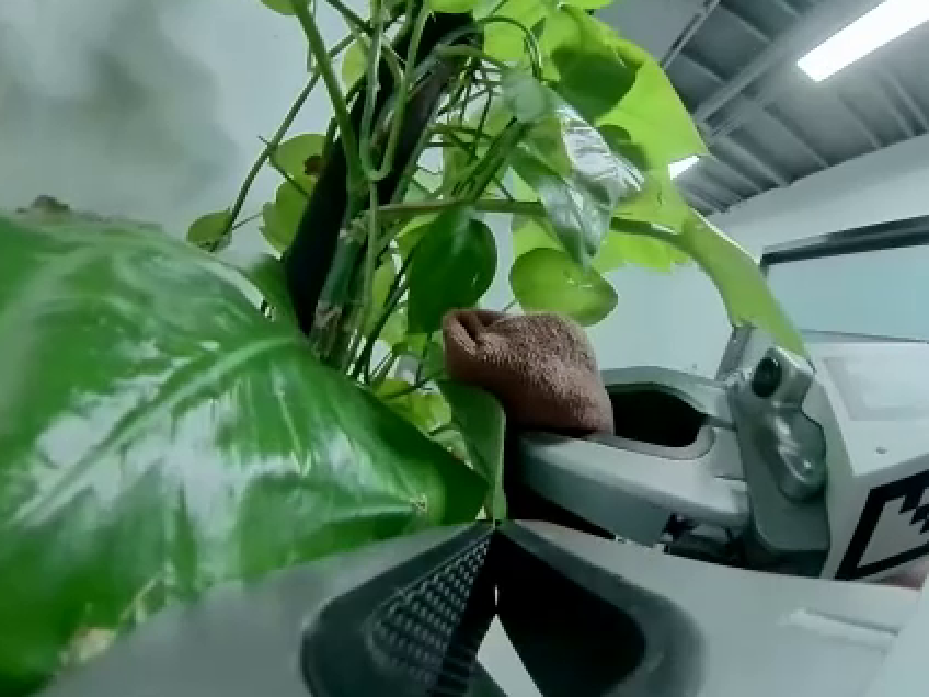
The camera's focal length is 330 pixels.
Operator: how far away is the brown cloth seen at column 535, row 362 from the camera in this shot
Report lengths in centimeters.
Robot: 11.3
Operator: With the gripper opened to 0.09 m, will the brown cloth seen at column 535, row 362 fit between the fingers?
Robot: Yes.
